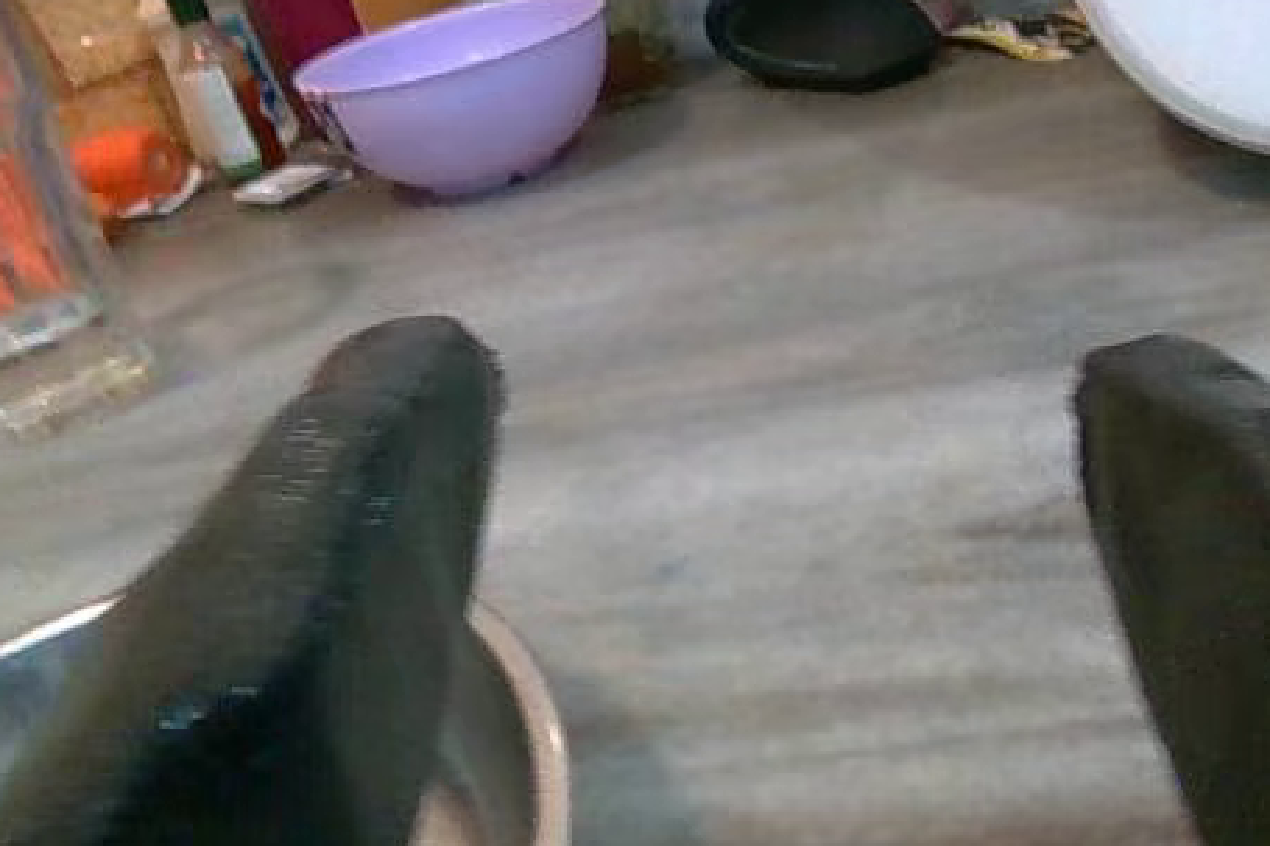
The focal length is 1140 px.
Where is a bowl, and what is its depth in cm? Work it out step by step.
Position in the image: (464, 99)
Edge pixels: (334, 136), (603, 62)
Size in the image = √((603 − 334)² + (136 − 62)²) = 279 px
Actual size ≈ 12.0 cm
Depth = focal length × actual size / size in the image = 1140 × 12.0 / 279 = 49.0 cm
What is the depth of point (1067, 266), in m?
0.32
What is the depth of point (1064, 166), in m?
0.39
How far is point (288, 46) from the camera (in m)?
0.60
